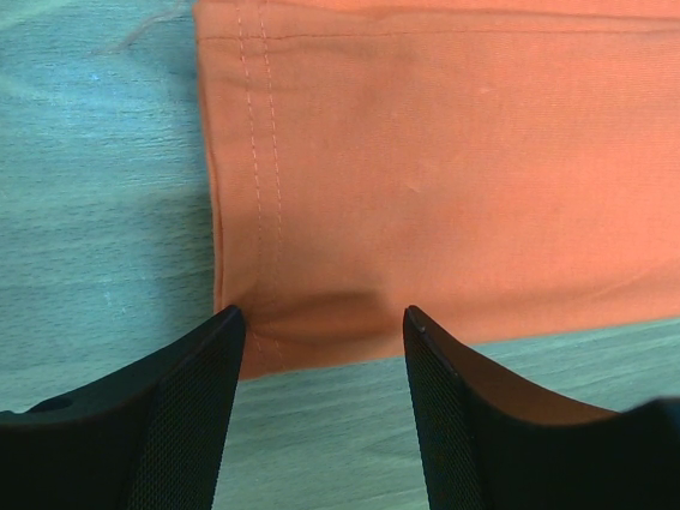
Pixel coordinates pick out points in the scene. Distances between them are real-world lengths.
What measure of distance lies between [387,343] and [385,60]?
95 mm

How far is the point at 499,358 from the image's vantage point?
0.185 meters

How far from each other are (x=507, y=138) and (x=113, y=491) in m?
0.143

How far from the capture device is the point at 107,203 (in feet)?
0.447

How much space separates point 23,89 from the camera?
0.123 meters

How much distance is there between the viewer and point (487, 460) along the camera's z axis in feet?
0.214

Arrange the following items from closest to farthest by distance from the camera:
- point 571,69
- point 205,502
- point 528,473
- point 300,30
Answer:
point 528,473
point 205,502
point 300,30
point 571,69

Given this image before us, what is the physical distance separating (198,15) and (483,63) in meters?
0.085

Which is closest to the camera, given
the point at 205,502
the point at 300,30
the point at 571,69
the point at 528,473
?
the point at 528,473

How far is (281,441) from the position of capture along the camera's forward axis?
175 millimetres

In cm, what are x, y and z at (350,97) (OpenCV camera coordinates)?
(0.3, -4.6, 13.9)

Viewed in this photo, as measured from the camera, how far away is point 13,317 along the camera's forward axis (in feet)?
0.460

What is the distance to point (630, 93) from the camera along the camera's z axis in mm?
159

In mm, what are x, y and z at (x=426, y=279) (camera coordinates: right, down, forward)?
(30, 8, 163)

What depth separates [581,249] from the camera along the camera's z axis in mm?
176

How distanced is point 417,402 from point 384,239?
2.16 inches

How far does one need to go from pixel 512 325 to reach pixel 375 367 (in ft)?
0.183

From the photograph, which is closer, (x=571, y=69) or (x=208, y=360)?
(x=208, y=360)

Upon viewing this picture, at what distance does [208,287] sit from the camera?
0.494ft

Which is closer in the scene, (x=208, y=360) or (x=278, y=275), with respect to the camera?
(x=208, y=360)

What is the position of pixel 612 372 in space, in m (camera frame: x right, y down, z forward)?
(0.118, 0.051, 0.201)

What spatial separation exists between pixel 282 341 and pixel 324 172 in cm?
5.9
